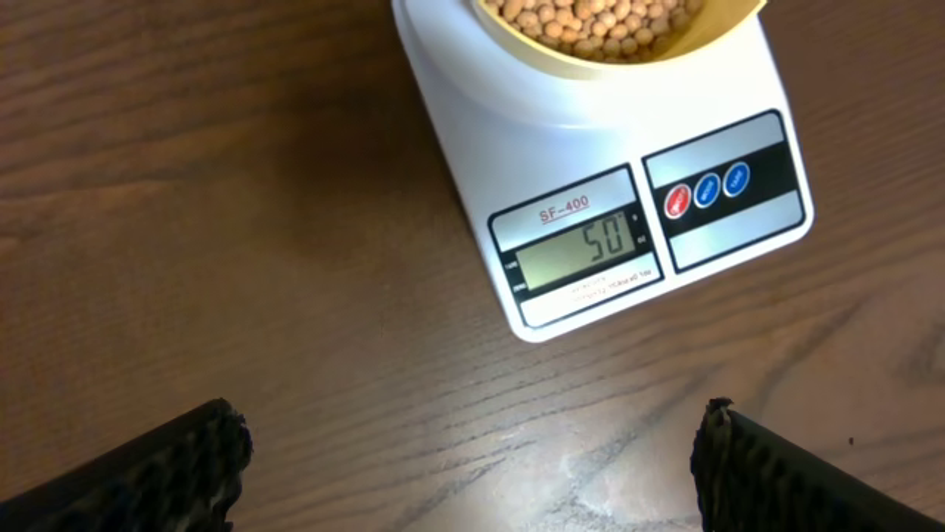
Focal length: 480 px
* **the scale at (631, 178) lateral position vs fingertips:** 6.8 cm right
* **lateral gap from the jaws to the display at (595, 243):** 5.3 cm right
* **TCP approach offset of the display at (595, 243):** 12.5 cm
